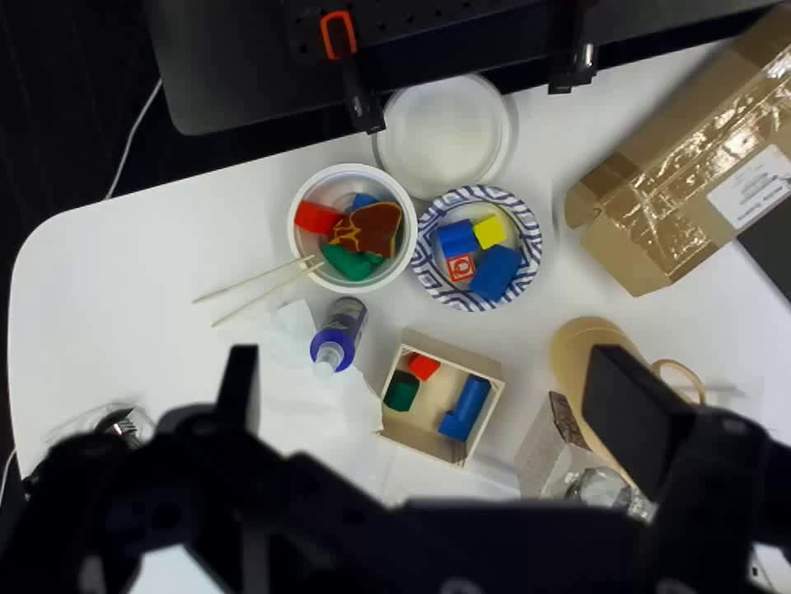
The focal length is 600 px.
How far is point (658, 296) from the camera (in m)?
0.711
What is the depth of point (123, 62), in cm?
152.2
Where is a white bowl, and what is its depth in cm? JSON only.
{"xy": [338, 182], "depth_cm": 72.7}
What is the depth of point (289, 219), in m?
0.733
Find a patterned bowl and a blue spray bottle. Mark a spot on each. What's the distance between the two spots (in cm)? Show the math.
Patterned bowl: pixel (473, 203), depth ≈ 71.3 cm
Blue spray bottle: pixel (334, 345), depth ≈ 66.1 cm
Gap across the image ≈ 23.3 cm
Depth gap = 71.3 - 66.1 = 5.2 cm
Distance = sqrt(gap across the image^2 + depth gap^2) = sqrt(23.3^2 + 5.2^2) = 23.9 cm
